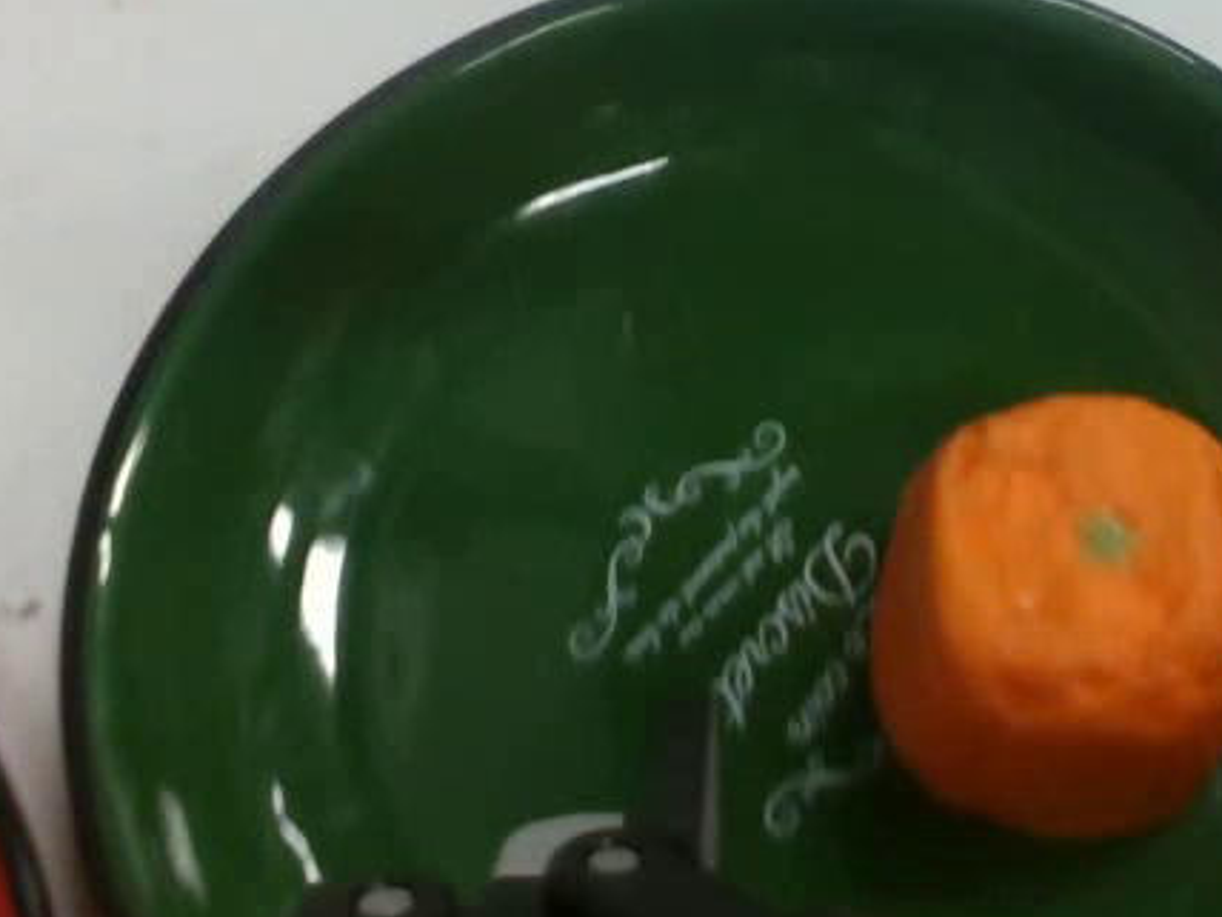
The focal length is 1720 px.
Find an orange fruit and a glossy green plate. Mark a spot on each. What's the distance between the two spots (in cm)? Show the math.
Orange fruit: at (1069, 609), depth ≈ 23.5 cm
Glossy green plate: at (461, 455), depth ≈ 29.7 cm
Gap in the image plane ≈ 9.7 cm
Depth gap = 29.7 − 23.5 = 6.2 cm
Distance = √(gap in the image plane² + depth gap²) = √(9.7² + 6.2²) = 11.5 cm
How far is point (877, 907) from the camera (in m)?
0.268
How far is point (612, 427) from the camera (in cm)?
30.1
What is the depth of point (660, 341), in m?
0.307
